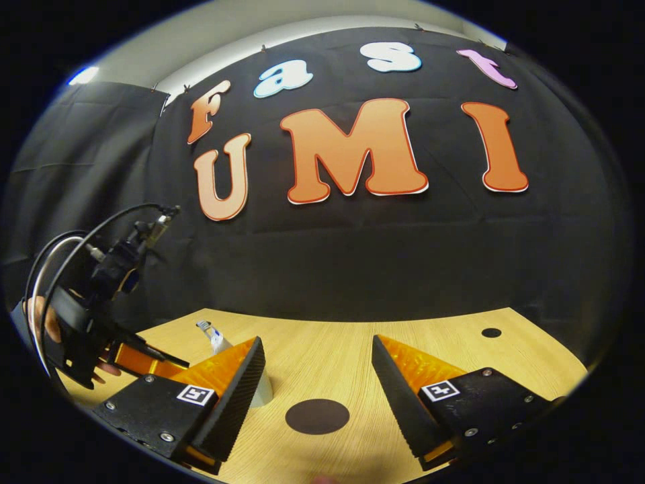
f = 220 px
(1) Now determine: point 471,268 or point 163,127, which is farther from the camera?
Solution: Point 163,127
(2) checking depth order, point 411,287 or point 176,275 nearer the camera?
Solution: Point 411,287
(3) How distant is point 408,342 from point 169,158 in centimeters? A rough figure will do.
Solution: 118 cm
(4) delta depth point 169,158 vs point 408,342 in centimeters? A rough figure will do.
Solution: 31 cm
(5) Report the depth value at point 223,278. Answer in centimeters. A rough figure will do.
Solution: 73 cm
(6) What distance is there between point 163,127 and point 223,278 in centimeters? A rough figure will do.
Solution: 97 cm
